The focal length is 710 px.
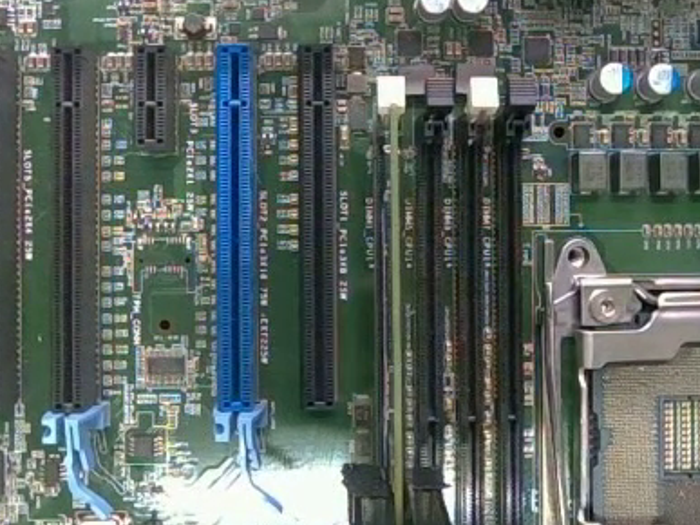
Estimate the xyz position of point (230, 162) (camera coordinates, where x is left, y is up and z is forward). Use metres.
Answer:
(0.030, 0.025, 0.177)

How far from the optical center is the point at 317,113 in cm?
17.6

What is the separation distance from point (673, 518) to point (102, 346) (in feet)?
0.503

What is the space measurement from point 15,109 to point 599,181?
5.89 inches

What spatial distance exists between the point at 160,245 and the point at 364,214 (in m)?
0.053

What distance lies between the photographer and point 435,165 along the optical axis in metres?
0.180

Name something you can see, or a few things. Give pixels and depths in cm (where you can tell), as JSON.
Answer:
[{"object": "open CPU socket", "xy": [688, 417], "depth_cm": 18.4}, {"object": "ram", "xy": [398, 328]}]

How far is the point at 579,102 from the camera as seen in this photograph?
7.21 inches

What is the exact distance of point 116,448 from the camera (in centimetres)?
18.6

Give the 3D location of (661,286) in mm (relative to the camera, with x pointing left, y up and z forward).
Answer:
(-80, -6, 182)

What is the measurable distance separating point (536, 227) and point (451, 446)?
6.0cm

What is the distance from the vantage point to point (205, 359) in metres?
0.185

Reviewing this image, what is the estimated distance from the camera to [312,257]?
182mm

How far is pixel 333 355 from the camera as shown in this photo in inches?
7.19

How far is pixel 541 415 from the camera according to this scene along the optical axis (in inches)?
7.28
